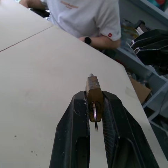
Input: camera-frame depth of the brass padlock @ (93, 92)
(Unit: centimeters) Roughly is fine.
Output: 9 cm
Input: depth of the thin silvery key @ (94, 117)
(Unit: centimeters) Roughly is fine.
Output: 9 cm
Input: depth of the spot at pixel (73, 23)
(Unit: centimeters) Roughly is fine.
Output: 76 cm
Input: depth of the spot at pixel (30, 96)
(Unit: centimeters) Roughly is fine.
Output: 21 cm
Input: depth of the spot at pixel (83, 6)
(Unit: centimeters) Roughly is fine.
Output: 72 cm
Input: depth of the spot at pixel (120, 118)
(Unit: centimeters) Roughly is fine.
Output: 7 cm
